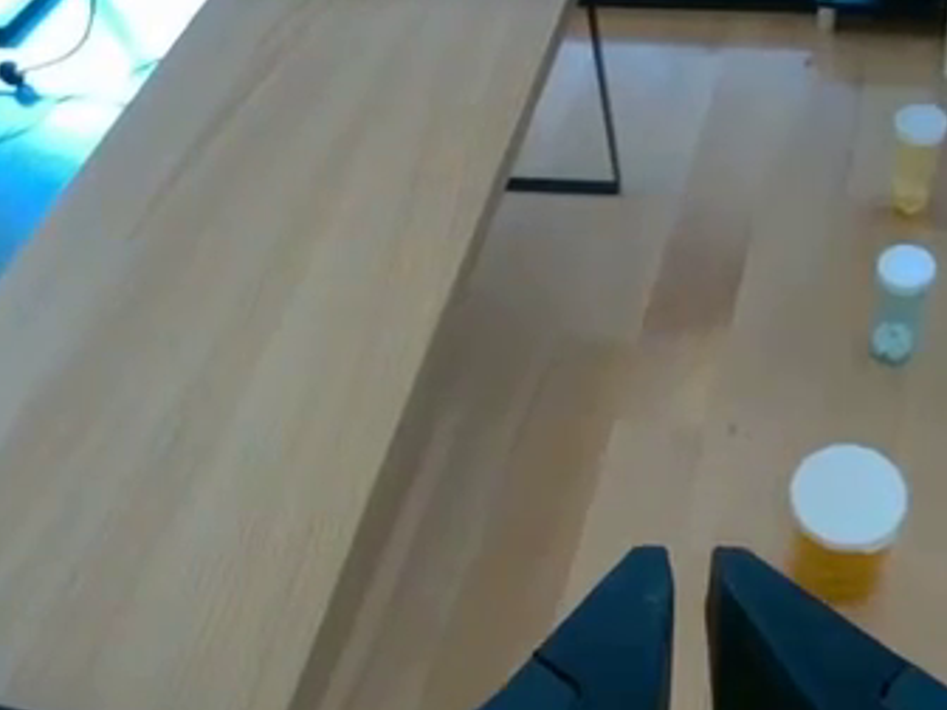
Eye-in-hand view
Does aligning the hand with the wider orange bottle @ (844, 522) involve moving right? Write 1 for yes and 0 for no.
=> 1
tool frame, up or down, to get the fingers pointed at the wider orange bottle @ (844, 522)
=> down
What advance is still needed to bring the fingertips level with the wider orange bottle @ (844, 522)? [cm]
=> 22 centimetres
